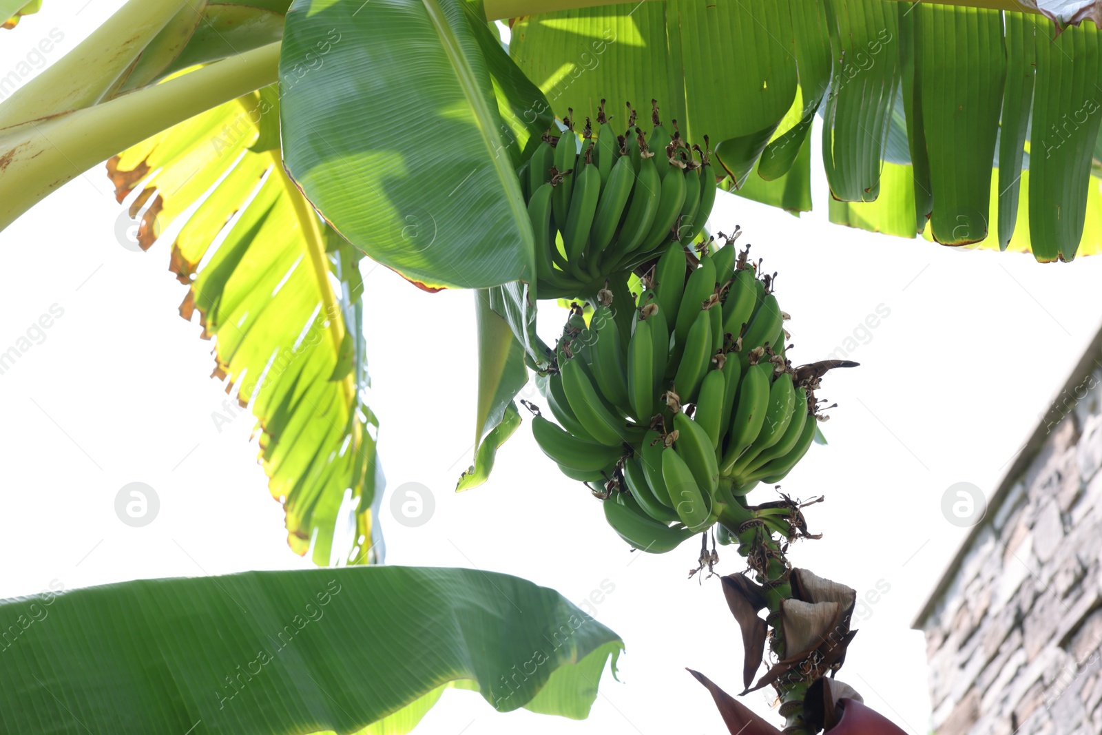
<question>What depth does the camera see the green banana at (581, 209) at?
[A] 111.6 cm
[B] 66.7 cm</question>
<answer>A</answer>
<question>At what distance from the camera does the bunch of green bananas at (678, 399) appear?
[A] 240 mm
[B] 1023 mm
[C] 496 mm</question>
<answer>B</answer>
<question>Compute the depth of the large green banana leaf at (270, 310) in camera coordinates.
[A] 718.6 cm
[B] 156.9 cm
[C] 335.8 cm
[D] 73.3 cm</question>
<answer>B</answer>
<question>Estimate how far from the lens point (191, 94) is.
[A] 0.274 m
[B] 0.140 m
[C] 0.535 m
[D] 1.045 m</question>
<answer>D</answer>
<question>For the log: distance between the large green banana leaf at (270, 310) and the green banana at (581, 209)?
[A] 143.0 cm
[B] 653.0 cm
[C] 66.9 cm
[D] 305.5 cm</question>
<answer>C</answer>
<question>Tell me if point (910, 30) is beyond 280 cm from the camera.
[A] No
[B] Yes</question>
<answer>A</answer>
